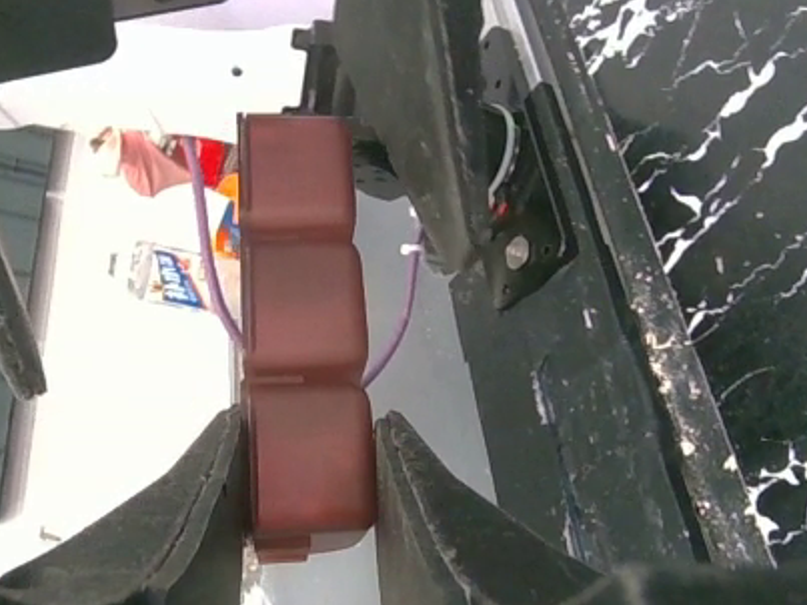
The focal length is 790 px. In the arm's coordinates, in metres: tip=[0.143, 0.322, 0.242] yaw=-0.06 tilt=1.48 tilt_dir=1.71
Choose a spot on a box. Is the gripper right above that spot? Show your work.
Box: pixel (305, 297)
Where the gripper would land: (313, 428)
Error right in the picture ~ 0.015 m
Error up in the picture ~ 0.019 m
Picture right, in the arm's axes = (cos(yaw), sin(yaw)) = (cos(-0.06), sin(-0.06)) = (0.998, -0.060)
Picture up, in the arm's axes = (-sin(yaw), cos(yaw)) = (0.060, 0.998)
Move = error right * picture right + error up * picture up = 0.015 * (0.998, -0.060) + 0.019 * (0.060, 0.998) = (0.016, 0.018) m
New position = tip + move = (0.143, 0.322) + (0.016, 0.018) = (0.159, 0.340) m
Length of the move = sqrt(0.016**2 + 0.018**2) = 0.024 m
Lined up (within 0.02 m)? 0.024 >= 0.02, so no
